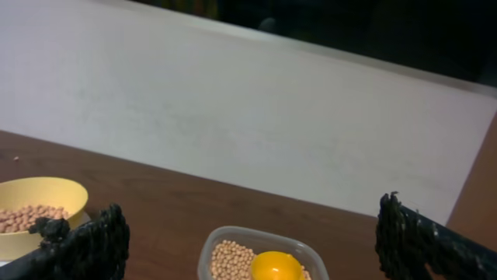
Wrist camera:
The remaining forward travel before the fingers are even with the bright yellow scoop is 15 cm.
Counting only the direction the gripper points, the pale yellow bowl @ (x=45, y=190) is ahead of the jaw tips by 21 cm.
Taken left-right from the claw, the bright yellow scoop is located 4 cm right.
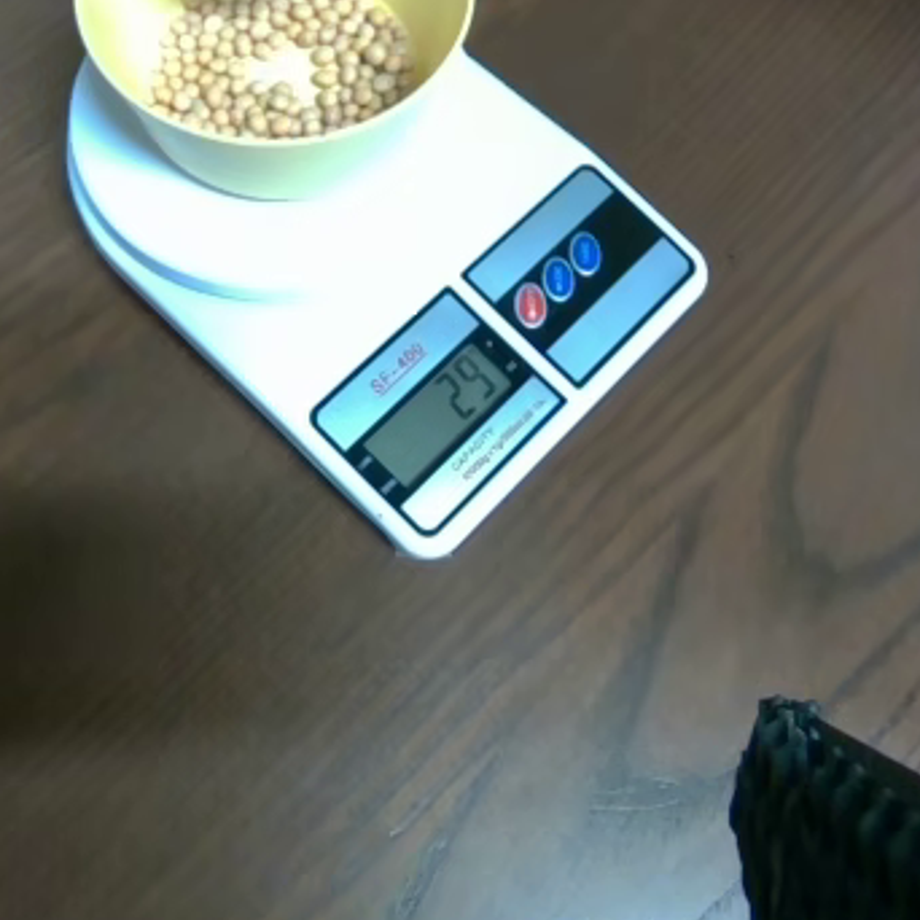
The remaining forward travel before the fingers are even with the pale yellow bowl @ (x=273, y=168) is 20 cm.
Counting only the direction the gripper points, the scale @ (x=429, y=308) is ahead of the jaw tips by 21 cm.
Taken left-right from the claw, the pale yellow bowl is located 2 cm left.
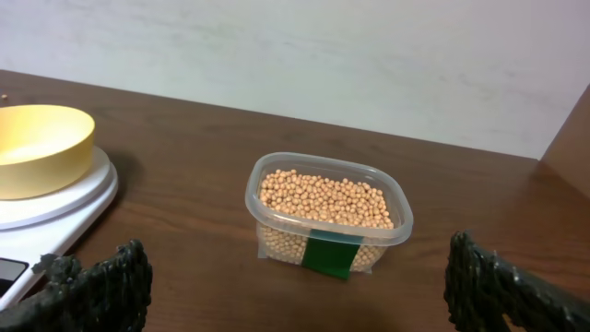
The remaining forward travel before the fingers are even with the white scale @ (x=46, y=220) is 15 cm.
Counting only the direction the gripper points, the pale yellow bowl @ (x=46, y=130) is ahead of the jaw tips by 23 cm.
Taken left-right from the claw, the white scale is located 22 cm left.
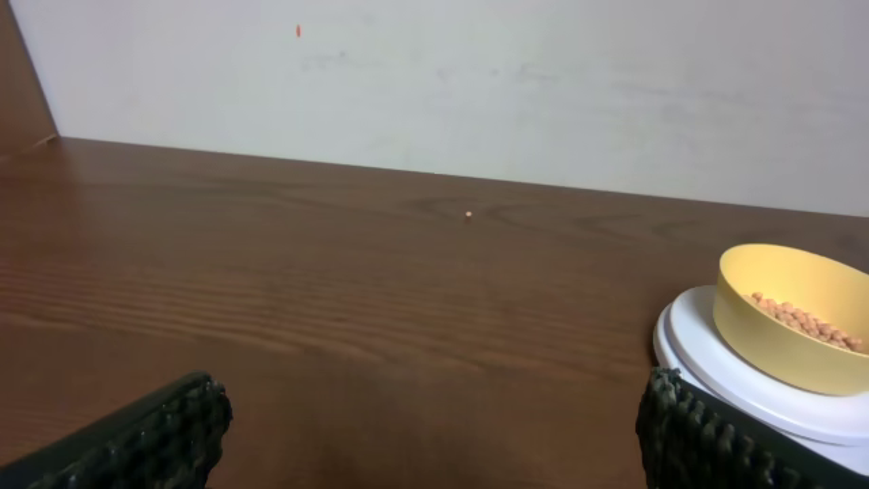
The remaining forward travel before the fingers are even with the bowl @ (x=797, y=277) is 22 cm.
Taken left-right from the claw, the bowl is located 27 cm right.
